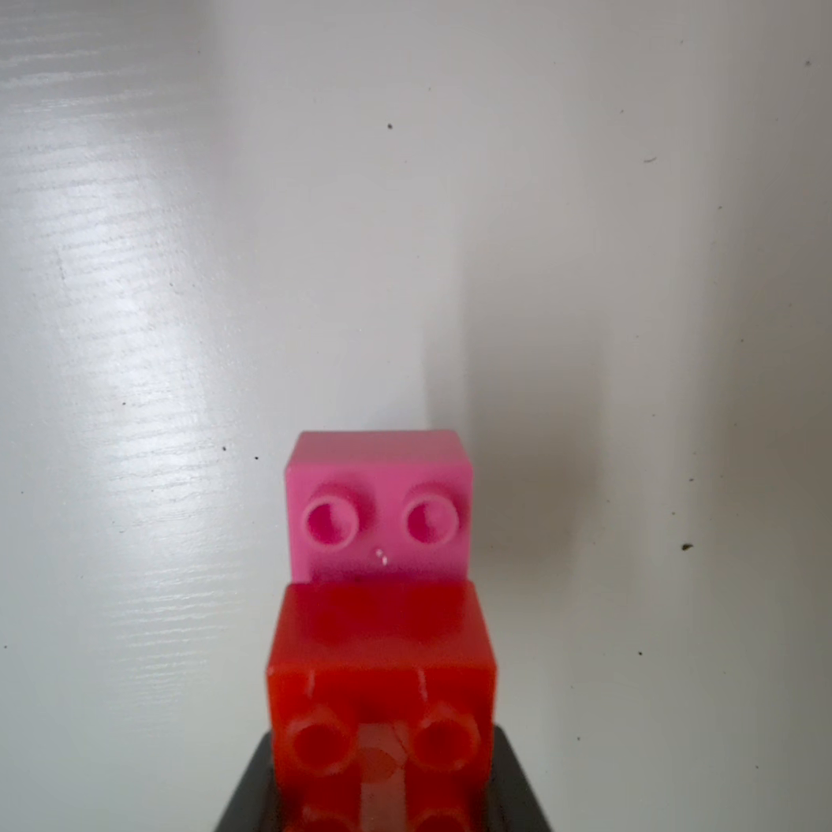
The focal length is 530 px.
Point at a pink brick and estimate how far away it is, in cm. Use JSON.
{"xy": [379, 487], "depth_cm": 8.4}
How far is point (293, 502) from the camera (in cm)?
8.6
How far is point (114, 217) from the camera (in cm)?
16.0
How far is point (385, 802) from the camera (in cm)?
7.8
